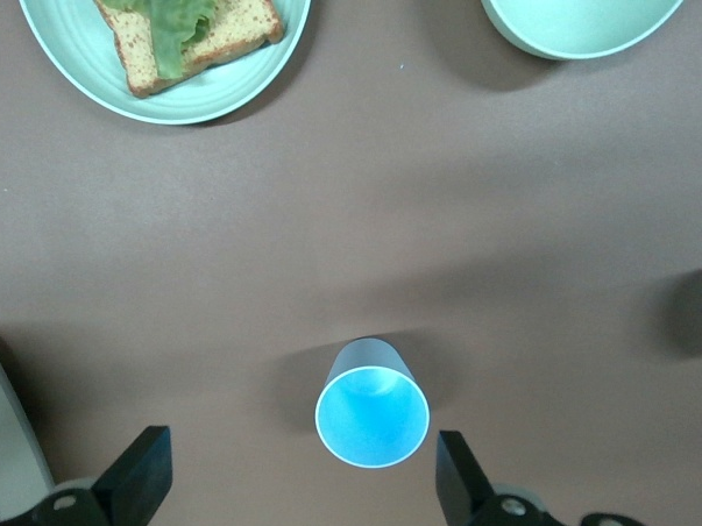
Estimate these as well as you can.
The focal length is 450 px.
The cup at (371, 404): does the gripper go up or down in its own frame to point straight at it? Down
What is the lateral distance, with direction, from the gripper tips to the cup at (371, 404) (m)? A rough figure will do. Right: 0.04 m
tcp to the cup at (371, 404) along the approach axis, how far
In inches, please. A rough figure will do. Approximately 8 in
